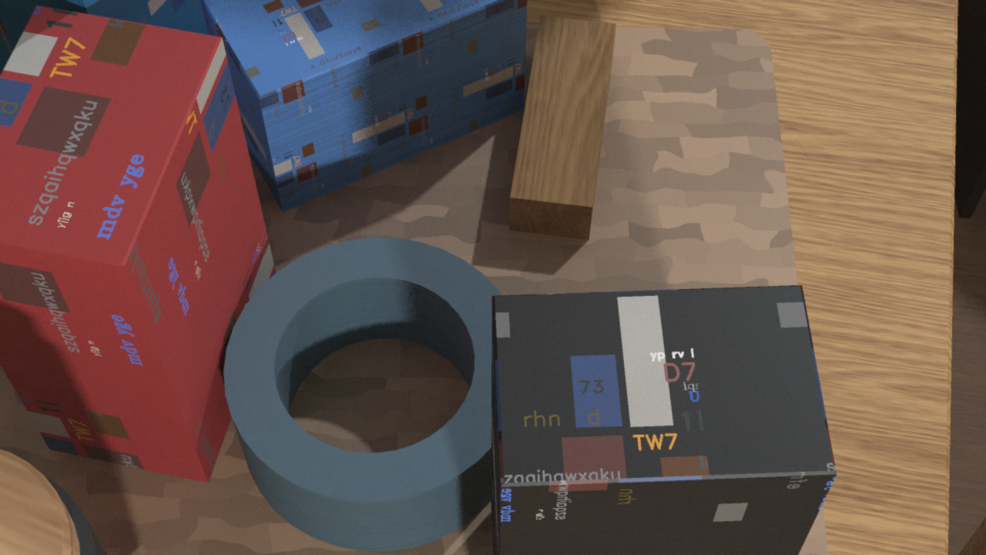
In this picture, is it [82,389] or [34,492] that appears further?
[82,389]

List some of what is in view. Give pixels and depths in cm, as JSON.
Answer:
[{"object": "block", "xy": [562, 128], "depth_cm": 64.1}]

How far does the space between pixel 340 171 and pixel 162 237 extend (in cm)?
17.9

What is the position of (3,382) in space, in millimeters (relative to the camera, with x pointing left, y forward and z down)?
(202, 600, 43)

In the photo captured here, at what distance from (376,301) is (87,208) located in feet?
0.518

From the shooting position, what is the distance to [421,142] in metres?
0.657

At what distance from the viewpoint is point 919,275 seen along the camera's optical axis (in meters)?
0.630

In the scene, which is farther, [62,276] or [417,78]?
[417,78]

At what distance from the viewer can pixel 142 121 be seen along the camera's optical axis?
472 mm

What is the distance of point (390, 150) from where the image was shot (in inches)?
25.57

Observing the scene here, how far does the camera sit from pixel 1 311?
1.599 feet

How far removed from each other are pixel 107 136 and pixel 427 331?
176 mm

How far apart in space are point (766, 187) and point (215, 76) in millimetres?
272

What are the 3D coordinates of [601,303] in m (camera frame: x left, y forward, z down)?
(-0.032, 0.432, 0.008)

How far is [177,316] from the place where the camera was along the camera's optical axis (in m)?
0.501

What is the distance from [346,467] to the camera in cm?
52.8

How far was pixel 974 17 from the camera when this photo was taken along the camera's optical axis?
1716 millimetres

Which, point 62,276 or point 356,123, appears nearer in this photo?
point 62,276
